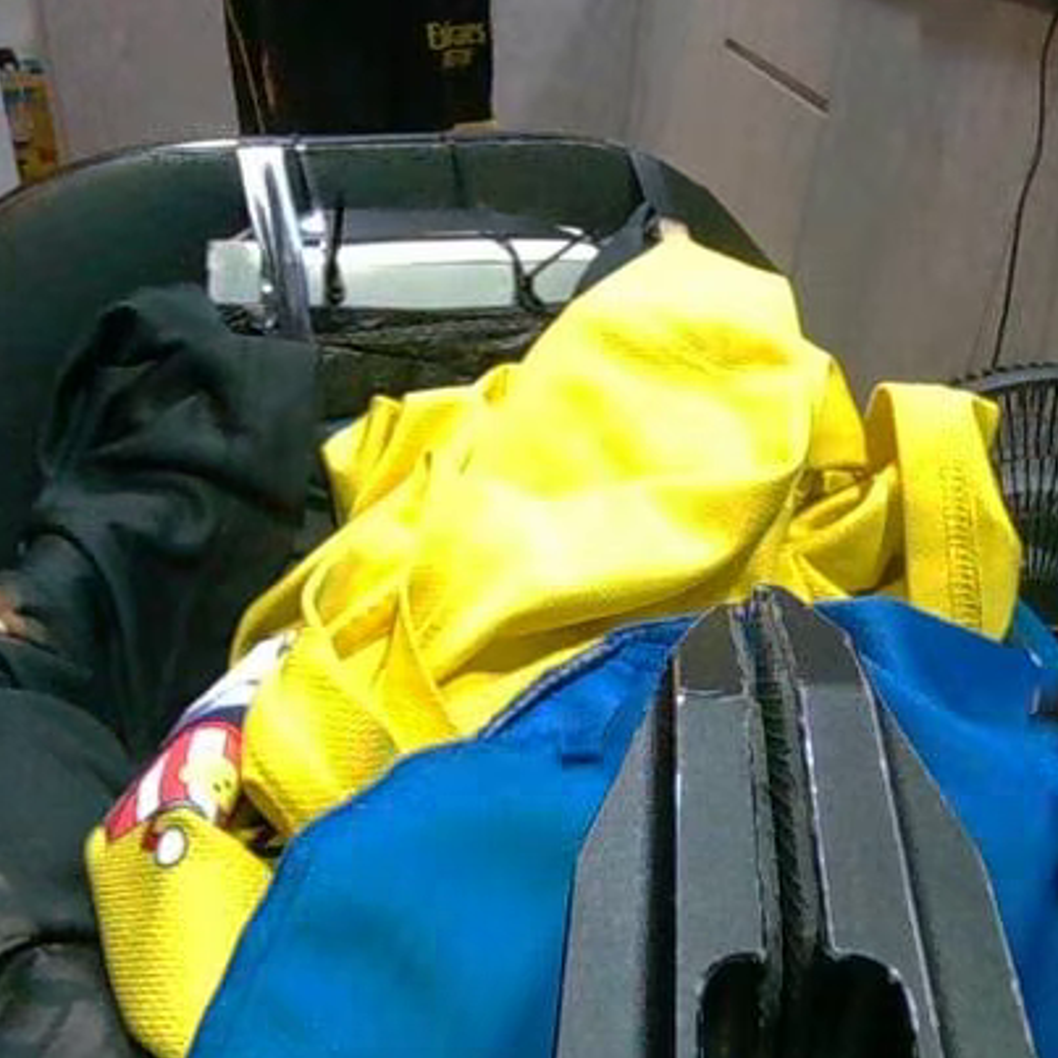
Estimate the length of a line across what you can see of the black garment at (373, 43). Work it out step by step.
Actual size ≈ 26.5 cm
Edges: (229, 43), (489, 43)
Size in pixels = 489 - 229 = 260 px
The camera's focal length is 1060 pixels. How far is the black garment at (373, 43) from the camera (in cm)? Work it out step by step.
Distance from the camera = focal length * actual size / size in pixels = 1060 * 26.5 / 260 = 108.0 cm
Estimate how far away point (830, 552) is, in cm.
32.4
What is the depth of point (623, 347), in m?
0.32
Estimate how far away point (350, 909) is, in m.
0.15
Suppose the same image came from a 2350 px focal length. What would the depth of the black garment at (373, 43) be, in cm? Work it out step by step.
Distance from the camera = focal length * actual size / size in pixels = 2350 * 26.5 / 260 = 239.5 cm
